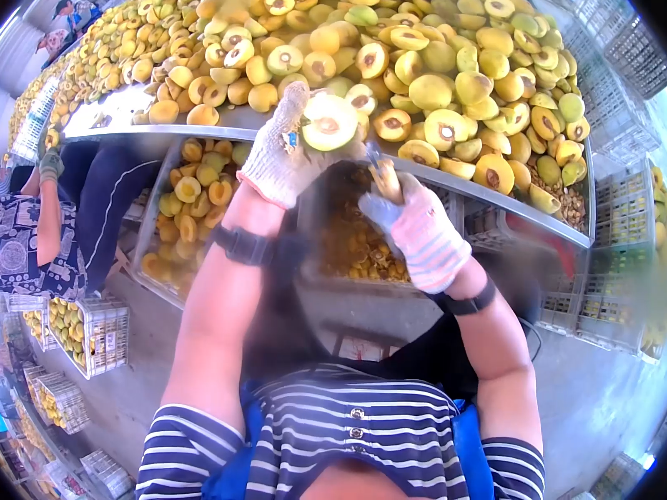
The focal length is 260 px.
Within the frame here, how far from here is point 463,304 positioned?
0.263 meters

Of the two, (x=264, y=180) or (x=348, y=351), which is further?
(x=348, y=351)

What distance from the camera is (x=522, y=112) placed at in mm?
321

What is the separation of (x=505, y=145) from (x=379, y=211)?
30.6 centimetres

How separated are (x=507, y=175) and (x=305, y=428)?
17.53 inches

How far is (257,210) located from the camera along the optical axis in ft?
0.889

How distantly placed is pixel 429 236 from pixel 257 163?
19.2cm

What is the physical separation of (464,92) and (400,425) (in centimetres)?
44.7

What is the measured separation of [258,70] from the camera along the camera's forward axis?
1.253ft

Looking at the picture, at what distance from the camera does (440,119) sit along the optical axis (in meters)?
0.325

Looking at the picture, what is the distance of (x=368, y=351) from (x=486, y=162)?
24.78 inches

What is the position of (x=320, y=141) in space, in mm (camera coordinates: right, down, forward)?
(-14, -128, 282)

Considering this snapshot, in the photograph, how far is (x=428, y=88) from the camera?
313mm

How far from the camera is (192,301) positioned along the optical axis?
25.7cm

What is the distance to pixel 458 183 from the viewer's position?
13.95 inches

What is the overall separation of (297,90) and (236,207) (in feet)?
0.480

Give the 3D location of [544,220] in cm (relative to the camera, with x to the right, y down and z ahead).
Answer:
(37.1, -4.9, 33.1)

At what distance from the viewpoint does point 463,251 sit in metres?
0.248

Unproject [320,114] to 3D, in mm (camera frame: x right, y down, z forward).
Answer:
(-14, -155, 264)
